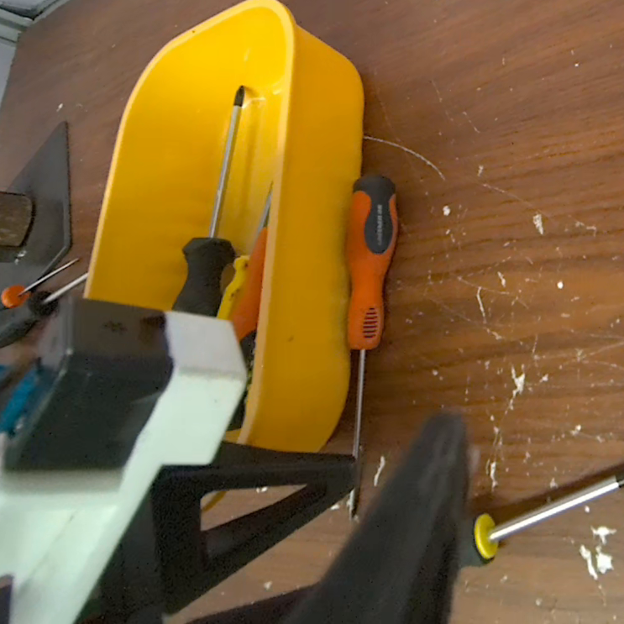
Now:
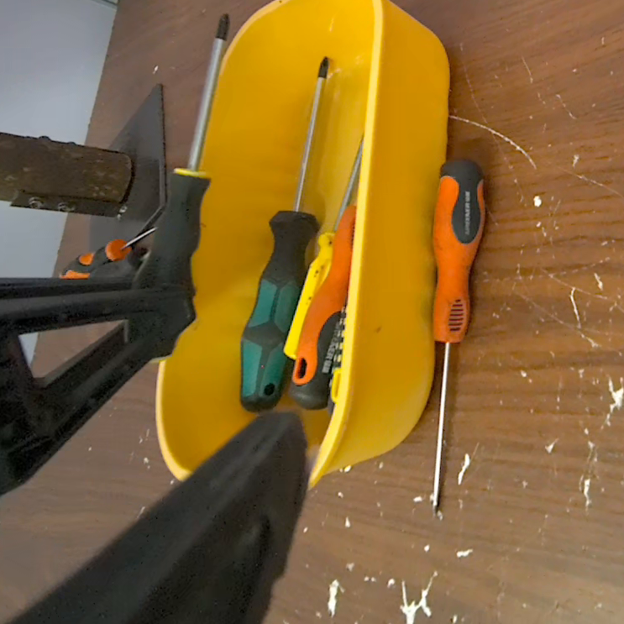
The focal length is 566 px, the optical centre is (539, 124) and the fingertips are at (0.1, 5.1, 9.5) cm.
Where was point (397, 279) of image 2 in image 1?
[310, 292]
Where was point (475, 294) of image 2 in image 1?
[389, 302]
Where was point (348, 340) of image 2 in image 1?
[259, 356]
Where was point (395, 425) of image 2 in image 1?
[311, 435]
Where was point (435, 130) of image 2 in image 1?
[349, 150]
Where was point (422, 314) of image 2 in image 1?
[337, 324]
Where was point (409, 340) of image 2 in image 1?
[324, 350]
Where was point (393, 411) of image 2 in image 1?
[307, 422]
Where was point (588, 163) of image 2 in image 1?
[491, 172]
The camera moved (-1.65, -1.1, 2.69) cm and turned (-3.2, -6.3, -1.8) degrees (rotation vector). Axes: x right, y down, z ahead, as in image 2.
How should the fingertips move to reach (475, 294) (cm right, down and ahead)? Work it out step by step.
Same point in image 1: (389, 302)
Lens distortion: small
Corrected for the turn = (389, 302) rotated by (3.2, 6.3, 1.8) degrees = (451, 261)
Shift in y = 261 − 294 = -33 px
Pixels from centre = 261 − 124 = 137 px
Depth = (focal length × move down − pixels from centre × move ahead) / shift = (566 × (-1.1) − 137 × 2.69) / (-33) = (-622.6 − 368.53) / (-33) = -991.13 / (-33) = 30.0 cm
Right of the camera ≈ -3.4 cm
Down from the camera ≈ 8.5 cm
From the fingertips = (right, down, depth) − fingertips = (-3.4, 8.5, 30.0) − (0.1, 5.1, 9.5) = (-3.5, 3.4, 20.5) cm
Would the fingertips close on that exact spot? no
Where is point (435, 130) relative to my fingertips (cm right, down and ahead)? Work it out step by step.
Same point in image 1: (349, 150)
Lens distortion: small
Corrected for the turn = (349, 150) rotated by (3.2, 6.3, 1.8) degrees = (416, 113)
Shift in x = 416 − 435 = -19 px
Pixels from centre = 416 − 539 = -123 px
Depth = (focal length × move right − pixels from centre × move ahead) / shift = (566 × (-1.65) − (-123) × 2.69) / (-19) = (-933.9 − (-330.87)) / (-19) = -603.03 / (-19) = 31.7 cm
Right of the camera = (x − centre x) × depth / focal length = (435 − 539) × 31.7 / 566 = -5.8 cm
Down from the camera = (y − centre y) × depth / focal length = (130 − 124) × 31.7 / 566 = 0.3 cm
From the fingertips = (right, down, depth) − fingertips = (-5.8, 0.3, 31.7) − (0.1, 5.1, 9.5) = (-5.9, -4.8, 22.2) cm
Would the fingertips close on that exact spot? no
